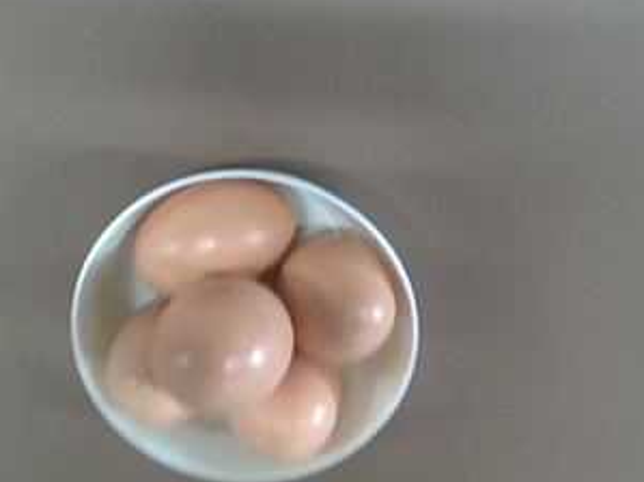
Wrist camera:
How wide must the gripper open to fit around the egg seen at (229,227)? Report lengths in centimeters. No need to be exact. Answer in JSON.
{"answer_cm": 3}
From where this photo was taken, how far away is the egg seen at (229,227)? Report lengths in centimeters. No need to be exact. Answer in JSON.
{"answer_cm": 28}
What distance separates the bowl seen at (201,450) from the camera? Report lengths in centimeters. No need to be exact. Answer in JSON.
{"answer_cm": 31}
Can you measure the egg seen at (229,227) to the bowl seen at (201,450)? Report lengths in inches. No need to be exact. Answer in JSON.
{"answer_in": 3}
